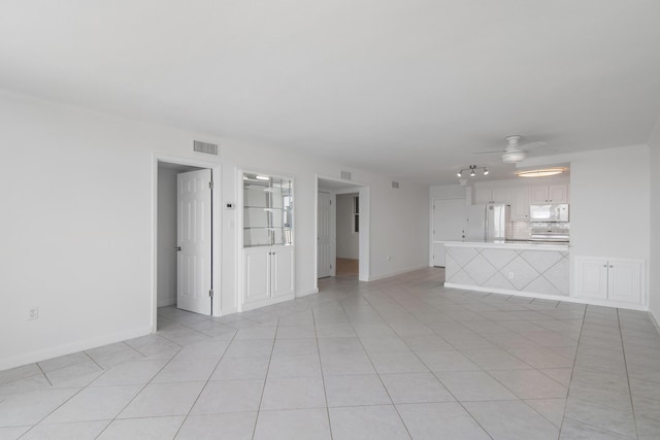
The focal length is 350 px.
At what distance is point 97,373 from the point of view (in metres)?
2.98

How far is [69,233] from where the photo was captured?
3438 millimetres

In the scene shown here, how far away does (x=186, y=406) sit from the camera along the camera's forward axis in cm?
243

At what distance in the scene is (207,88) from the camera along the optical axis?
9.91 feet

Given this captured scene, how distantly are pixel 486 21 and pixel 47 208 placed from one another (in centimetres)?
396

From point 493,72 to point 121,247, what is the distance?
13.2ft

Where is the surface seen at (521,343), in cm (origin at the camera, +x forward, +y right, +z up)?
(371, 205, -133)

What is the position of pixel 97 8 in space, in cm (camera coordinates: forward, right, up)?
(190, -128, 116)

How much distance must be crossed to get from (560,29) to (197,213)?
14.7ft

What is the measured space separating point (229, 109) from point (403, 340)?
10.2 ft

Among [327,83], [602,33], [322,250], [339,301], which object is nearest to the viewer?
[602,33]

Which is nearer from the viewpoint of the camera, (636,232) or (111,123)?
(111,123)

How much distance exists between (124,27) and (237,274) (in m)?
3.52

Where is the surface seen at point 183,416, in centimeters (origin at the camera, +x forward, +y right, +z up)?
(230, -98, -131)

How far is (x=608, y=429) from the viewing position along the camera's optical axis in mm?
2166

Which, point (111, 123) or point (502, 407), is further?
point (111, 123)

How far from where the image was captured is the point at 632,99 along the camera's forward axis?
3322 mm

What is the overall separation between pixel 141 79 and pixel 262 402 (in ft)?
8.87

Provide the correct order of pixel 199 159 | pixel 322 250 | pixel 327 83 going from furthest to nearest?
pixel 322 250 → pixel 199 159 → pixel 327 83

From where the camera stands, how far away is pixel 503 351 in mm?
3459

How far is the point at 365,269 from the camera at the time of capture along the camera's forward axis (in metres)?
7.73

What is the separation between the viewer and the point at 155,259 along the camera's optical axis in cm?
412

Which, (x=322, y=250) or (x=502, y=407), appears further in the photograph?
(x=322, y=250)
